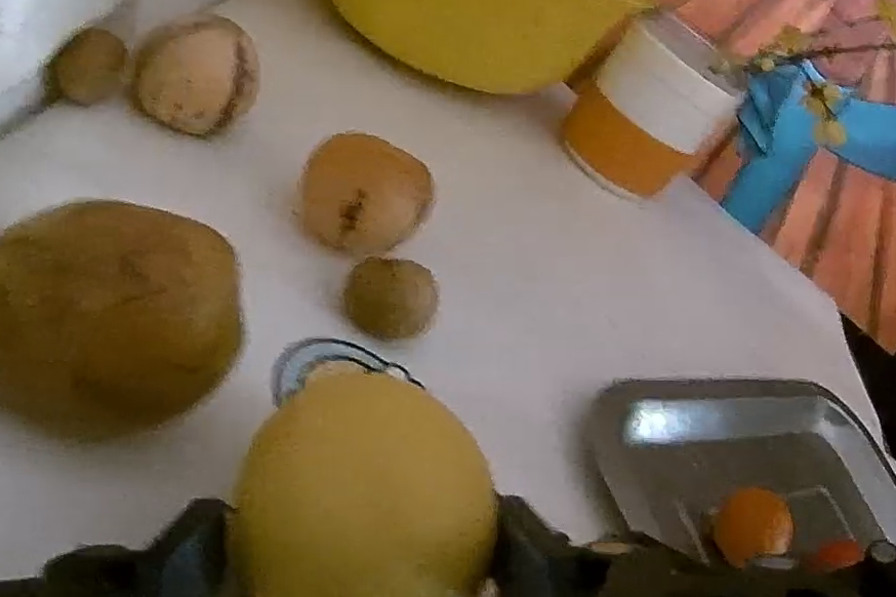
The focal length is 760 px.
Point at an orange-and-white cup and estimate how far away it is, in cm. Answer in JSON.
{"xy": [658, 96], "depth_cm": 39.2}
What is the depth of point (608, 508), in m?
0.238
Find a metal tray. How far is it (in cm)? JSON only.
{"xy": [676, 448], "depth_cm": 27.8}
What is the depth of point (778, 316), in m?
0.440
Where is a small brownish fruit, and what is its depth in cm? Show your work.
Position in the image: (368, 194)
Edges: (305, 168), (419, 225)
Apparent size = sqrt((419 - 305)**2 + (225 - 168)**2) = 127 px
True size ~ 4.2 cm
Distance = focal length * true size / apparent size = 760 * 4.2 / 127 = 25.1 cm
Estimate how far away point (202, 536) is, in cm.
13.3
